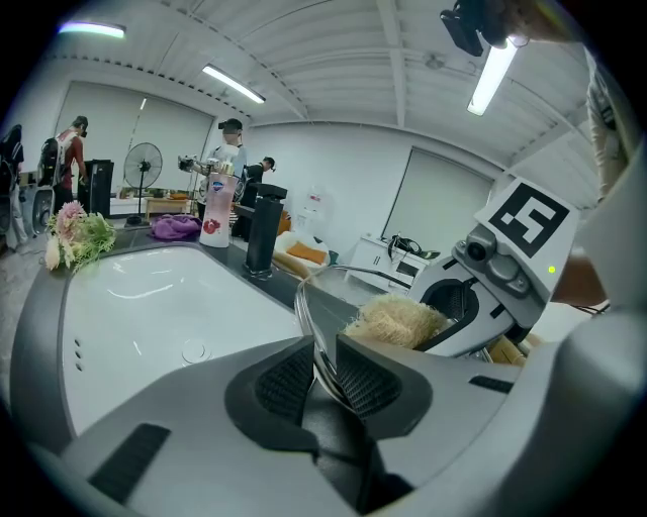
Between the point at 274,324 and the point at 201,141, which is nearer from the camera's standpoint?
the point at 274,324

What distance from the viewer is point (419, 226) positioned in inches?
96.23

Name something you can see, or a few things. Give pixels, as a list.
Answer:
- white sink (132, 292)

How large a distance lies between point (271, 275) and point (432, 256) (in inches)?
96.76

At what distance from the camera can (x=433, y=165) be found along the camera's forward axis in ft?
7.015

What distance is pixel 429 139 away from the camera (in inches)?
78.81

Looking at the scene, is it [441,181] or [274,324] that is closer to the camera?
[274,324]

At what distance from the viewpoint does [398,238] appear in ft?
6.808

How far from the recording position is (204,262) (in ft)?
0.933

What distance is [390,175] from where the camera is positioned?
2.418 metres

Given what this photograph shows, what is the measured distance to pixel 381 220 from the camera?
2621 mm

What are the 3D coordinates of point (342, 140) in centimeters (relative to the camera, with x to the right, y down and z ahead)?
(36.9, -239.1, 259.0)

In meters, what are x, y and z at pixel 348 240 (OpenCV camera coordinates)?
(0.470, -0.359, 2.882)

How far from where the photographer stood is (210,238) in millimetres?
330

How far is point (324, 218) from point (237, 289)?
2.882 m

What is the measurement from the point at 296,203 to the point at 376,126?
2271mm

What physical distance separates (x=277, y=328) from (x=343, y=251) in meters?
2.797

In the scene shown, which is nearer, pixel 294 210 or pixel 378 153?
pixel 378 153
